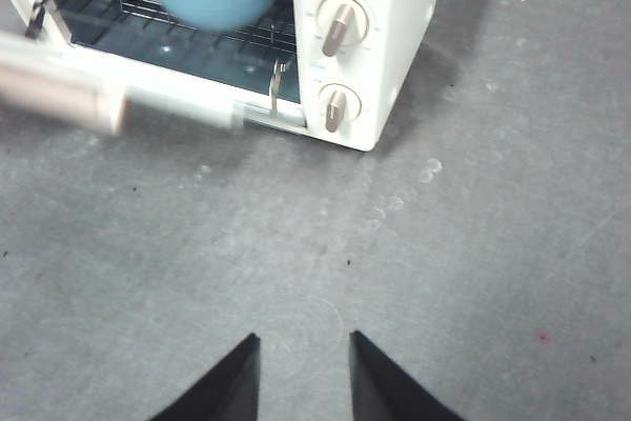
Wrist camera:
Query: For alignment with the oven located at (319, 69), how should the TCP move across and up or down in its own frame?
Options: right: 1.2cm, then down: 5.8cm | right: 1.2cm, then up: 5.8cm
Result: right: 1.2cm, then up: 5.8cm
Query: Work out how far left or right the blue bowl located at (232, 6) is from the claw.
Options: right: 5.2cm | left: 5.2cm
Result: left: 5.2cm
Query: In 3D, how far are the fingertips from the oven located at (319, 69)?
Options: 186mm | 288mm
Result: 288mm
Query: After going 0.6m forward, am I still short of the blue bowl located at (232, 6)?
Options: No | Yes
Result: No
